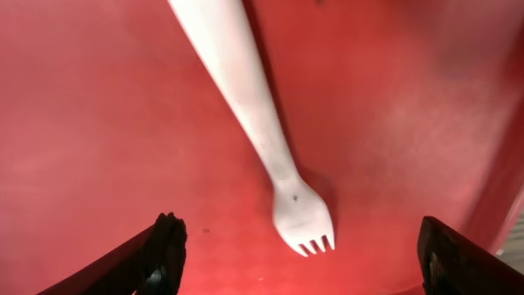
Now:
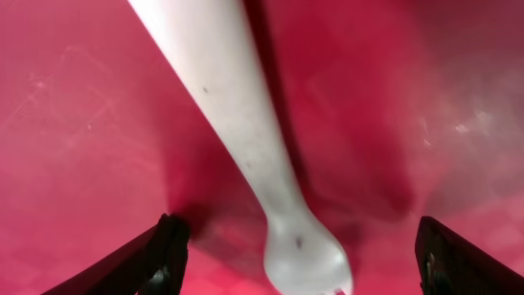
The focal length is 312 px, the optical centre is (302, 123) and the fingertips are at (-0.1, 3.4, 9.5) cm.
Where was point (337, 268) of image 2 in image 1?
[322, 220]
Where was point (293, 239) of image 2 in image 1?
[292, 197]
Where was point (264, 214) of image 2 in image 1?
[271, 179]
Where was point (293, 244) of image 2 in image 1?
[292, 200]
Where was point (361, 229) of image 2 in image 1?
[336, 191]
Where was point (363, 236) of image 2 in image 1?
[338, 196]
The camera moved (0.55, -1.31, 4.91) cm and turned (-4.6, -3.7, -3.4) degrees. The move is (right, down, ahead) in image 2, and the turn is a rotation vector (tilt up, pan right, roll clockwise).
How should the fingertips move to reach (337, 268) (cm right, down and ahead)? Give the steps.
Match in image 1: (322, 220)
Lens distortion: small
Corrected for the turn = (322, 220) rotated by (4.6, 3.7, 3.4) degrees = (337, 195)
Disparity in y = 195 - 268 = -73 px
Pixels from centre = 195 - 123 = 72 px
Depth = (focal length × move down - pixels from centre × move ahead) / disparity = (312 × (-1.31) - 72 × 4.91) / (-73) = (-408.72 - 353.52) / (-73) = -762.24 / (-73) = 10.4 cm
Right of the camera = (x - centre x) × depth / focal length = (337 - 302) × 10.4 / 312 = 1.2 cm
Down from the camera = (y - centre y) × depth / focal length = (268 - 123) × 10.4 / 312 = 4.8 cm
Offset = (right, down, depth) - fingertips = (1.2, 4.8, 10.4) - (-0.1, 3.4, 9.5) = (1.3, 1.4, 0.9) cm
Between the fingers? no
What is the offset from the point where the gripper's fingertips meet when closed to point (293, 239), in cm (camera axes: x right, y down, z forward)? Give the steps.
Match in image 1: (292, 197)
Lens distortion: small
Corrected for the turn = (292, 197) rotated by (4.6, 3.7, 3.4) degrees = (309, 171)
Disparity in y = 171 - 239 = -68 px
Pixels from centre = 171 - 123 = 48 px
Depth = (focal length × move down - pixels from centre × move ahead) / disparity = (312 × (-1.31) - 48 × 4.91) / (-68) = (-408.72 - 235.68) / (-68) = -644.4 / (-68) = 9.5 cm
Right of the camera = (x - centre x) × depth / focal length = (293 - 302) × 9.5 / 312 = -0.3 cm
Down from the camera = (y - centre y) × depth / focal length = (239 - 123) × 9.5 / 312 = 3.5 cm
Offset = (right, down, depth) - fingertips = (-0.3, 3.5, 9.5) - (-0.1, 3.4, 9.5) = (-0.2, 0.1, 0.0) cm
Between the fingers? yes
